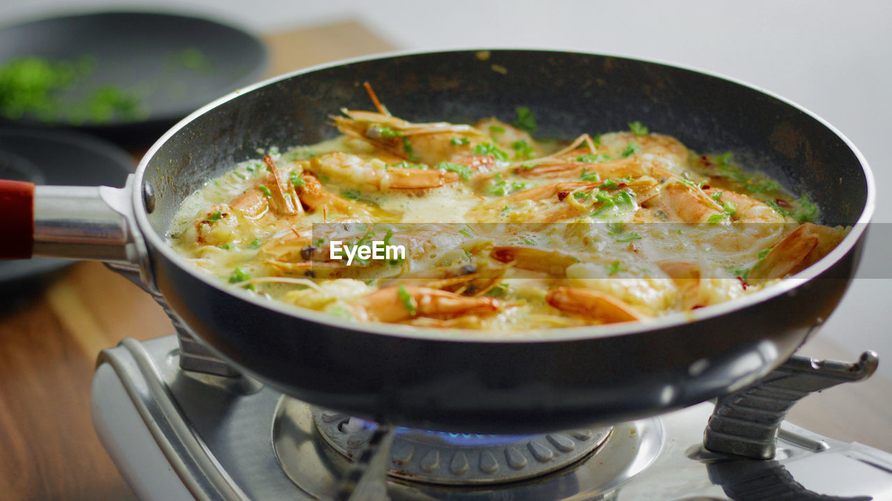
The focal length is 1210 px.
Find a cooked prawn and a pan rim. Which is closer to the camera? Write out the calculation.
Cooked prawn: pixel (422, 303), depth: about 42.5 cm
Pan rim: pixel (506, 336), depth: about 37.3 cm
Depths: 37.3 < 42.5
Answer: pan rim
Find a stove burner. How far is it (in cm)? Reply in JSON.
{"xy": [462, 451], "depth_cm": 46.3}
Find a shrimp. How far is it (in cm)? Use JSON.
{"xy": [391, 175], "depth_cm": 55.0}
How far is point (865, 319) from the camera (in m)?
0.650
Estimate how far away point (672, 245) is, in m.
0.491
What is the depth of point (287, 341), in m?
0.389
